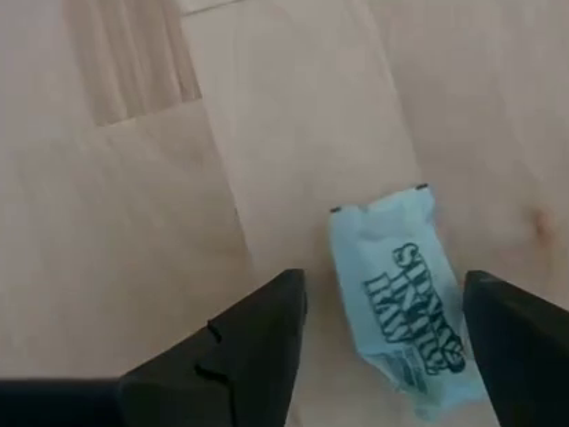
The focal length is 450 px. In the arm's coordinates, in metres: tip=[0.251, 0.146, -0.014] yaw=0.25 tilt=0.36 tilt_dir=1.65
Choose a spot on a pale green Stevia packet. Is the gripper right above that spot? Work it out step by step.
Pale green Stevia packet: pixel (404, 307)
Going straight down, the gripper lands at: (382, 287)
Error right in the image ≈ 0.003 m
Error up in the image ≈ -0.003 m
Image right, in the arm's axes = (cos(yaw), sin(yaw)) = (cos(0.25), sin(0.25)) = (0.969, 0.247)
Image up, in the arm's axes = (-sin(yaw), cos(yaw)) = (-0.247, 0.969)
Move = error right × image right + error up × image up = 0.003 × (0.969, 0.247) + (-0.003) × (-0.247, 0.969) = (0.004, -0.002) m
New position = tip + move = (0.251, 0.146) + (0.004, -0.002) = (0.255, 0.144) m
Length of the move = √(0.004² + (-0.002)²) = 0.004 m
Lined up (within 0.02 m)? 0.004 < 0.02, so yes
